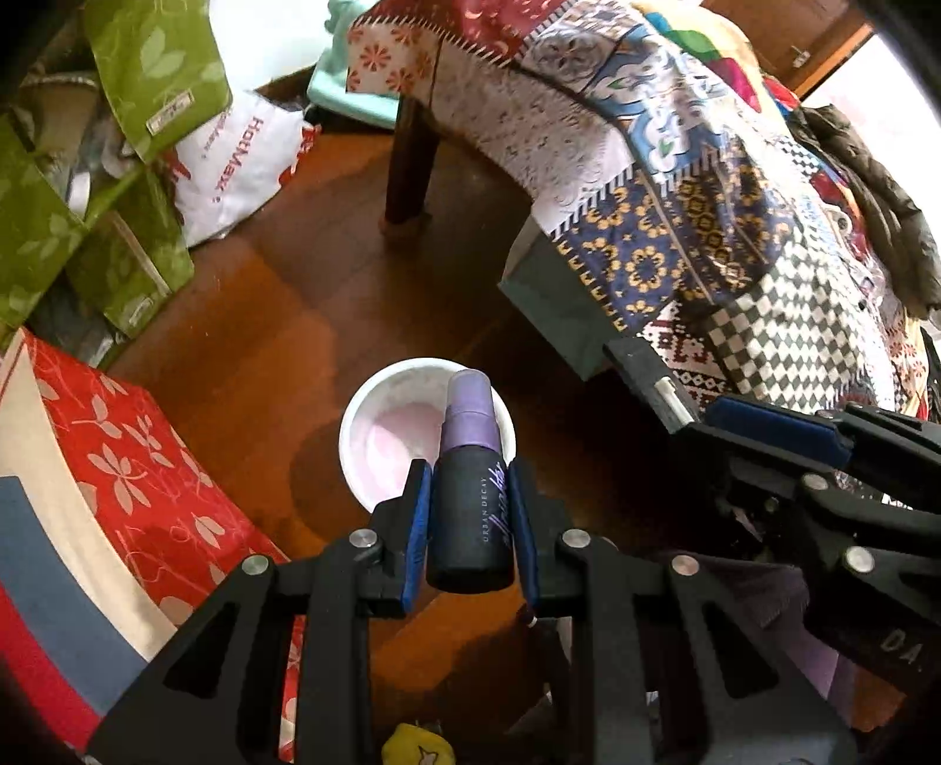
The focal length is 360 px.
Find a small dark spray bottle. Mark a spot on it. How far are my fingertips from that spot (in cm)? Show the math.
Where the fingertips would meet: at (470, 473), depth ≈ 13.1 cm
Small dark spray bottle: at (469, 519), depth ≈ 9.5 cm
Forward = object depth − fingertip depth = 9.5 − 13.1 = -3.6 cm
Right of the fingertips ≈ 0.0 cm
Down from the fingertips ≈ 0.4 cm
Total distance = √(forward² + right² + down²) = √((-3.6)² + 0.0² + 0.4²) = 3.6 cm
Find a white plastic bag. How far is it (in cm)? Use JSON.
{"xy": [233, 163], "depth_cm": 44.6}
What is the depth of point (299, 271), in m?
0.565
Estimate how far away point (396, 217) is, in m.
0.603
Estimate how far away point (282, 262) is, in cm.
56.0
